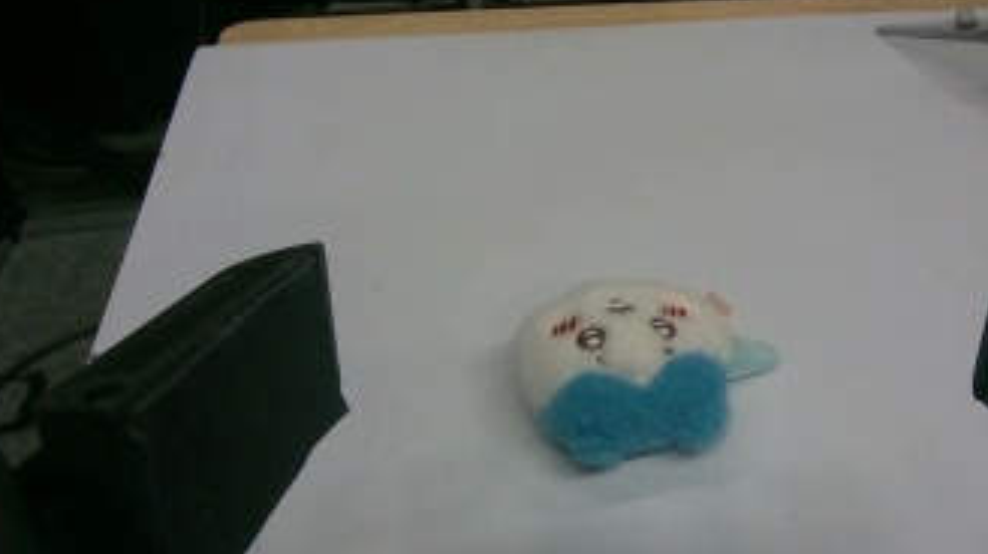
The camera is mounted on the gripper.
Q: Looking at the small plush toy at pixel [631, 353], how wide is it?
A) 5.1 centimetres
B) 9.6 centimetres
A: A) 5.1 centimetres
